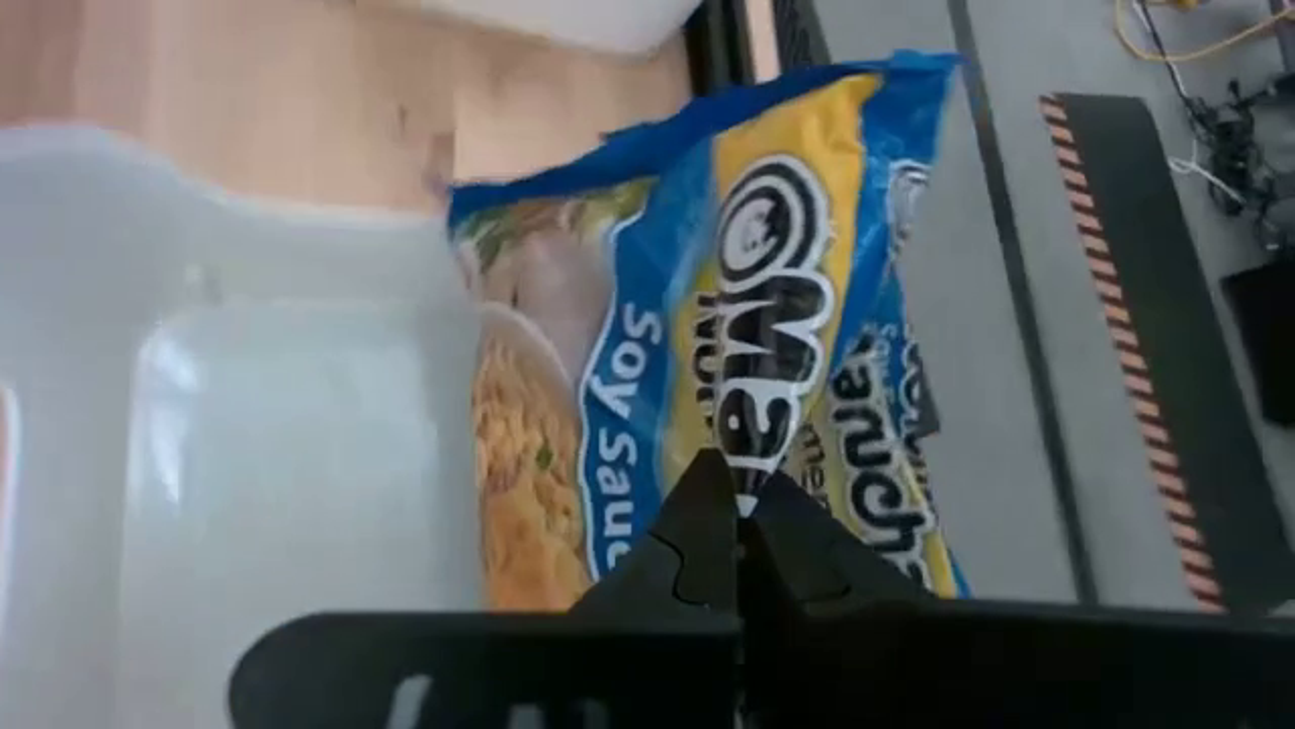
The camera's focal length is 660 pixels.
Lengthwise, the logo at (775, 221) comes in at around 5 cm.
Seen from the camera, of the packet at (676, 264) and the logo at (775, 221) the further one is the packet.
